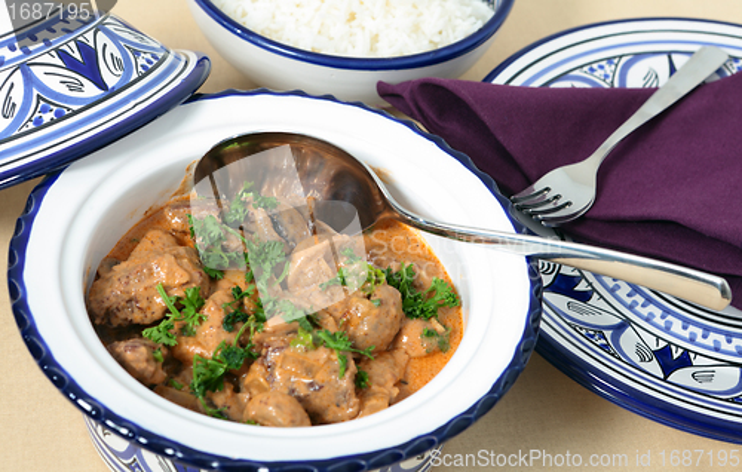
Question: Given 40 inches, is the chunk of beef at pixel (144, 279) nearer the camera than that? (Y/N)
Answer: Y

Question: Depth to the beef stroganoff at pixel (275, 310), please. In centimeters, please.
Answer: Looks like 41.3 centimeters.

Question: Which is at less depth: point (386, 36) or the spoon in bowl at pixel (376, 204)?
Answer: Pretty sure it's the spoon in bowl at pixel (376, 204).

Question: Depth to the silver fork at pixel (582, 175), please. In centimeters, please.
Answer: Estimated at 50.3 centimeters.

